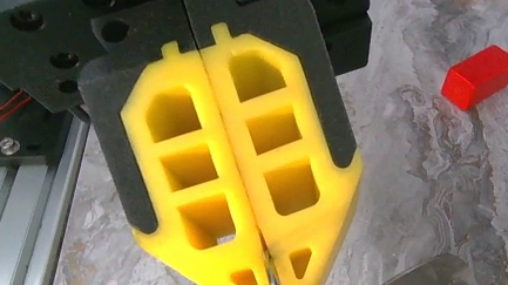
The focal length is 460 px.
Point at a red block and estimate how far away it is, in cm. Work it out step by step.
Location: (485, 73)
Edge pixels: (468, 57), (490, 94)
Size in the image = sqrt((490 - 468)^2 + (94 - 57)^2) = 43 px
Real size ≈ 3.8 cm
Distance from the camera = focal length * real size / size in the image = 460 * 3.8 / 43 = 40.7 cm
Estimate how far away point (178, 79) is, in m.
0.095
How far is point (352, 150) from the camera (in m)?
0.097
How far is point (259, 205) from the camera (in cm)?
9.5
